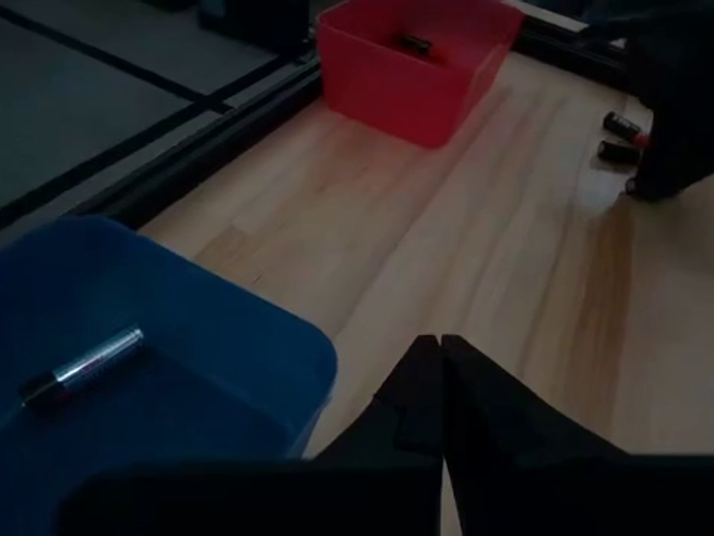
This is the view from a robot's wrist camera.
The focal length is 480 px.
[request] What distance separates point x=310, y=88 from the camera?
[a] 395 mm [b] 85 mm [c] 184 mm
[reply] a
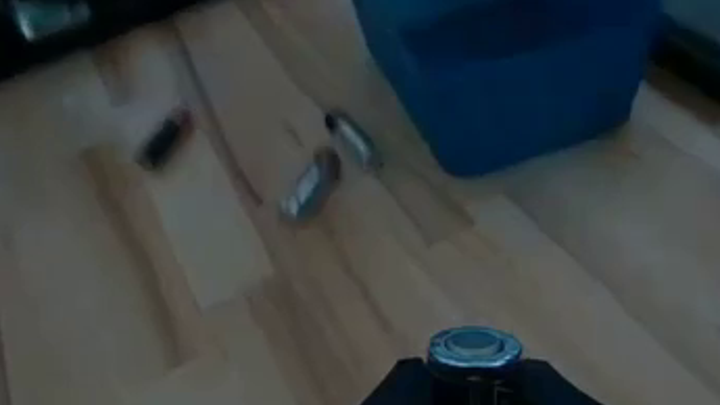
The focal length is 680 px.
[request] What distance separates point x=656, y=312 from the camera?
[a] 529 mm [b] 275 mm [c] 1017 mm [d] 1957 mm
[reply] b
